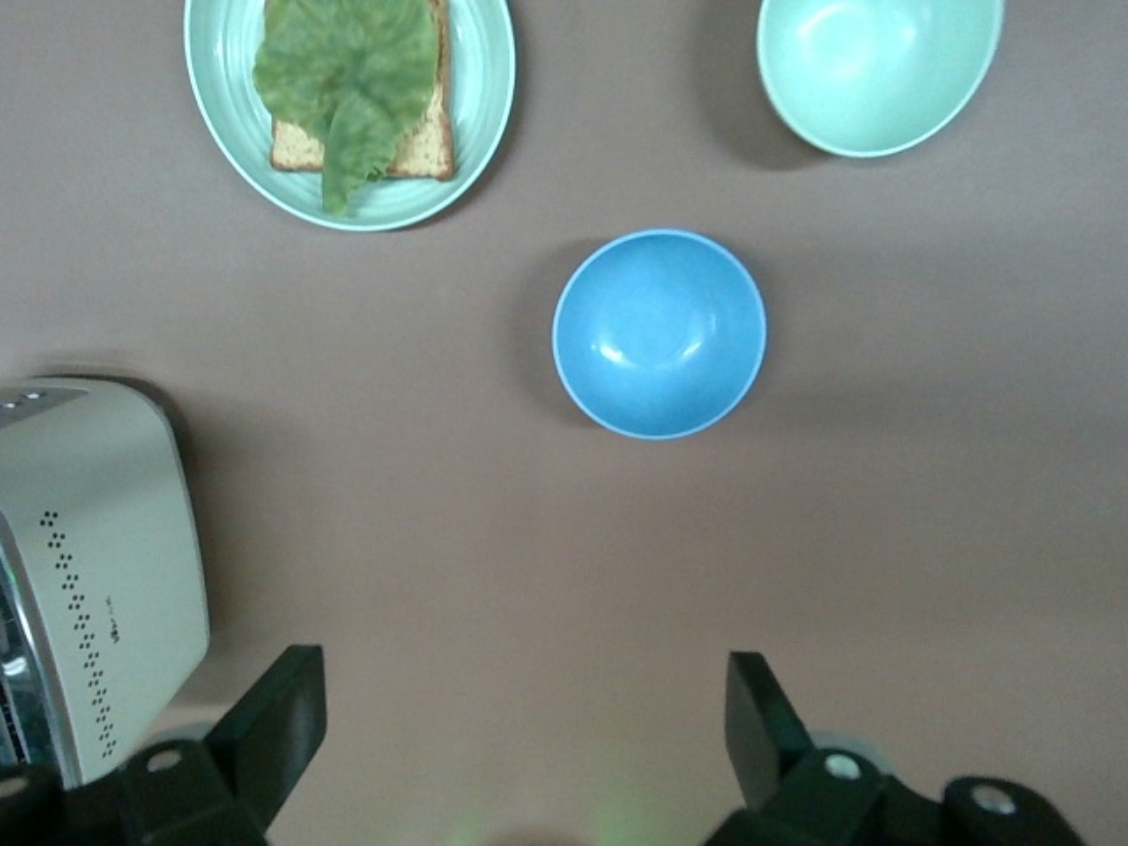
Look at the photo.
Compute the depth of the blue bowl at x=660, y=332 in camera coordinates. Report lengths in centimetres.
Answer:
Approximately 47.5 cm.
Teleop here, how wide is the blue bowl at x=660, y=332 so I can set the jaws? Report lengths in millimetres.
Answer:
About 137 mm, judging by the image.
